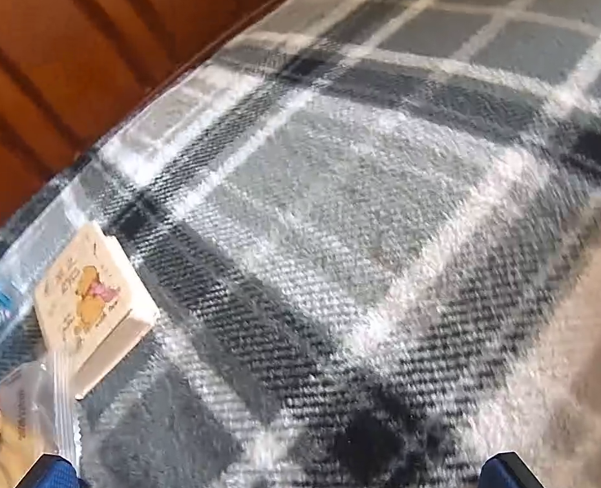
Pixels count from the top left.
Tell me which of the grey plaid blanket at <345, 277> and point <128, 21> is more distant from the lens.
Point <128, 21>, I'd say.
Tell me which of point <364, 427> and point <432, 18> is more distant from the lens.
Point <432, 18>, I'd say.
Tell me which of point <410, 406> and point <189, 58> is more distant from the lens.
Point <189, 58>, I'd say.
